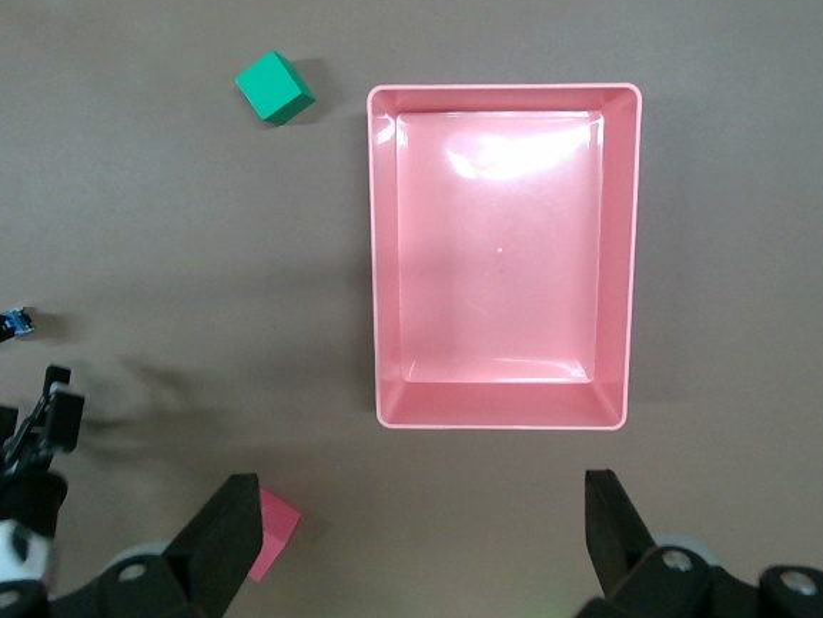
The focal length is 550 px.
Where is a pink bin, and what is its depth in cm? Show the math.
Pixel: (499, 416)
Edge pixels: (372, 257), (634, 257)
Size in pixels = 634 − 372 = 262 px
Physical size ≈ 24.4 cm
Depth = focal length × physical size / size in pixels = 550 × 24.4 / 262 = 51.2 cm
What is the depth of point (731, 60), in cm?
55.7
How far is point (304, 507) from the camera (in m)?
0.669
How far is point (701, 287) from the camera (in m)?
0.599
